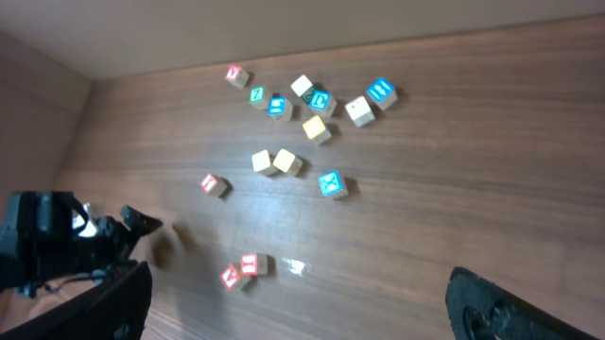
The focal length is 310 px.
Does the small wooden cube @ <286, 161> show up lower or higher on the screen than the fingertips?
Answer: higher
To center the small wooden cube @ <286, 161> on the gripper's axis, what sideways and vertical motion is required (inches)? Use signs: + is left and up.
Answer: 0.9, -4.7
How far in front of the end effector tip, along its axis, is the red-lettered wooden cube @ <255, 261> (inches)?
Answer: 11.3
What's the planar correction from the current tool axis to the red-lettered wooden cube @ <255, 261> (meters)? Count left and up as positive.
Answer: 0.068, -0.245
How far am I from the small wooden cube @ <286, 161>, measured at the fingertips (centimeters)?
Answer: 39.3
